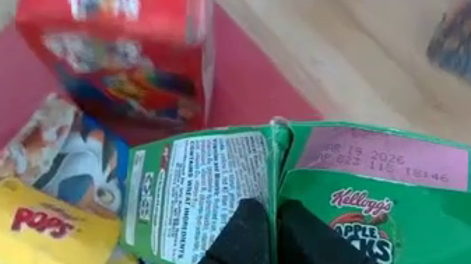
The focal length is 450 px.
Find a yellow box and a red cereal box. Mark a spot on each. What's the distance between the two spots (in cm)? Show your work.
Yellow box: pixel (21, 249), depth ≈ 17.6 cm
Red cereal box: pixel (113, 9), depth ≈ 16.7 cm
Offset in the image plane ≈ 9.9 cm
Depth offset = 17.6 - 16.7 = 0.9 cm
Distance = √(offset in the image plane² + depth offset²) = √(9.9² + 0.9²) = 9.9 cm
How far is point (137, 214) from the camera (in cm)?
15.8
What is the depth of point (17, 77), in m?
0.265
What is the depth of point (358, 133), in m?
0.117
